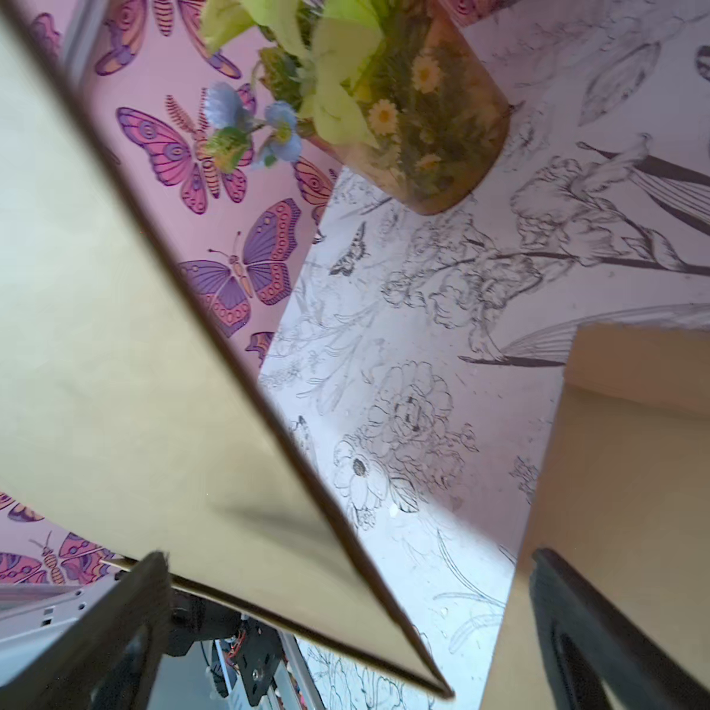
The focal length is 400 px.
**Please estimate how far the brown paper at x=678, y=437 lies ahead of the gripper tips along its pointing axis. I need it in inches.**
Roughly 4.8in.

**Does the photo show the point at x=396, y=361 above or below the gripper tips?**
Above.

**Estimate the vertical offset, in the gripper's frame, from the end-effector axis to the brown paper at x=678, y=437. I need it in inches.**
2.3in down.

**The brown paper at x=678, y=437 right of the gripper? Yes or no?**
Yes.

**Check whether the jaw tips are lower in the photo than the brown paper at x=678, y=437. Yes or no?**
Yes.

